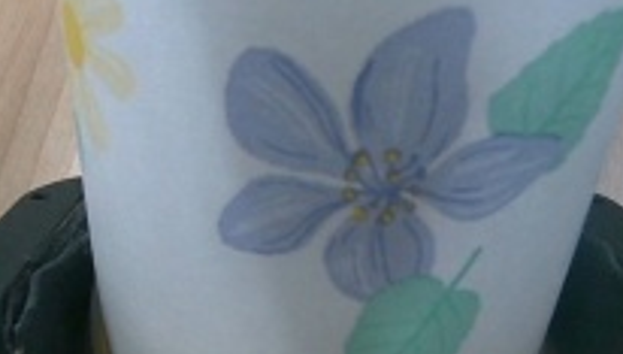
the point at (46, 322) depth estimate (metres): 0.071
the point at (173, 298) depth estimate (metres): 0.060
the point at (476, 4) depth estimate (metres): 0.046
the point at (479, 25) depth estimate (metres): 0.047
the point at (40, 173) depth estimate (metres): 0.190
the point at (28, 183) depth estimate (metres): 0.188
